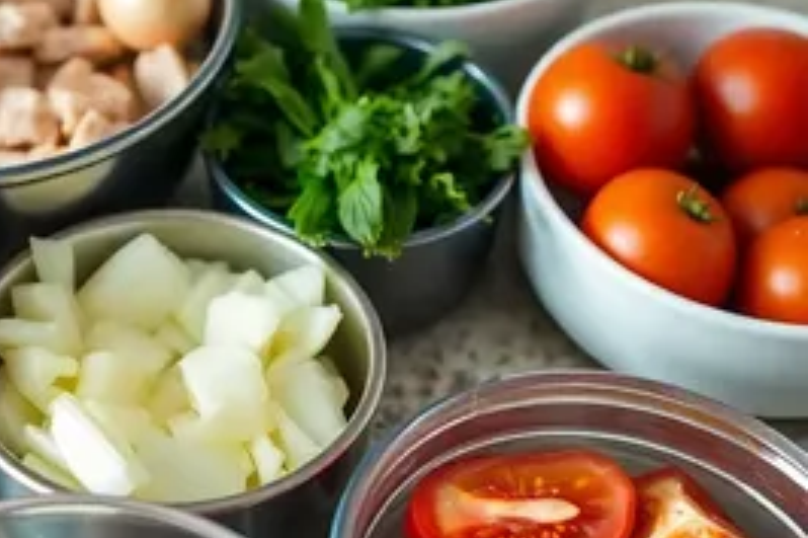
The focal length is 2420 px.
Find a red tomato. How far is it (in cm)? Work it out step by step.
Position in the image: (520, 515)
Edge pixels: (405, 524), (636, 503)
Apparent size = √((636 - 405)² + (524 - 503)²) = 232 px
Real size ≈ 7.3 cm
Depth = focal length · real size / apparent size = 2420 · 7.3 / 232 = 76.1 cm
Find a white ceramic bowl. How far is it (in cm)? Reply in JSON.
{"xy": [481, 22], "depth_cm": 91.4}
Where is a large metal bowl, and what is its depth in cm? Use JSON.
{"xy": [238, 247], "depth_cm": 85.0}
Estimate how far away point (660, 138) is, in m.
0.860
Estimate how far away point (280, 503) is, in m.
0.758
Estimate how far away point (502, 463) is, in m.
0.785
